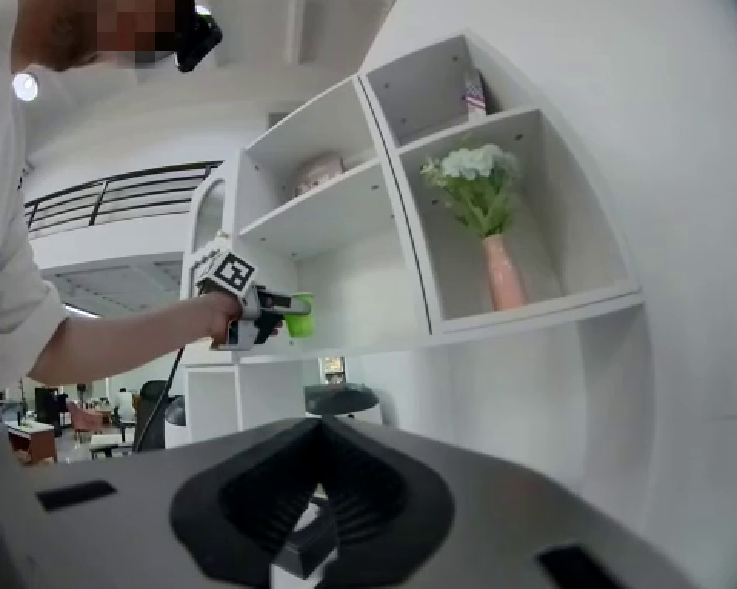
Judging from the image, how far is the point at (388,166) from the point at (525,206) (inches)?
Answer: I'd say 14.3 inches.
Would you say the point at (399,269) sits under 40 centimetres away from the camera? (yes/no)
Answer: No
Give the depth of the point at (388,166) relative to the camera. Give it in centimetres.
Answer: 37.6 centimetres or so.
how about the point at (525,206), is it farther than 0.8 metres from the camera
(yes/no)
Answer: No
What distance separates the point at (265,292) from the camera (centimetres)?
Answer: It's 35.8 centimetres away.
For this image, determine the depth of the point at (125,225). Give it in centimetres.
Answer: 161.6 centimetres from the camera.
